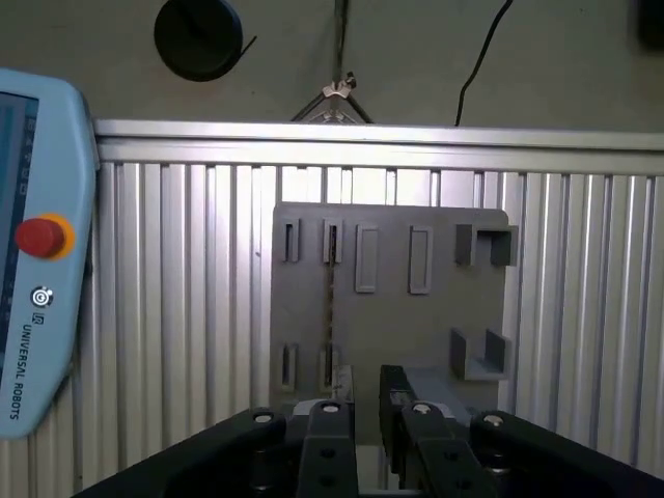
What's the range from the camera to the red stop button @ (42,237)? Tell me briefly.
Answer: 30.4 cm or so.
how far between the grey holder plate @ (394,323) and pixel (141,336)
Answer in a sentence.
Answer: My estimate is 22.5 cm.
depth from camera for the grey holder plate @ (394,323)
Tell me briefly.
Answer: About 36.1 cm from the camera.
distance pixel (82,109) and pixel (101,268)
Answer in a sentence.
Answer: I'd say 13.2 cm.
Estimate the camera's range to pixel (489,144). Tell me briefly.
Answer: About 36.3 cm from the camera.
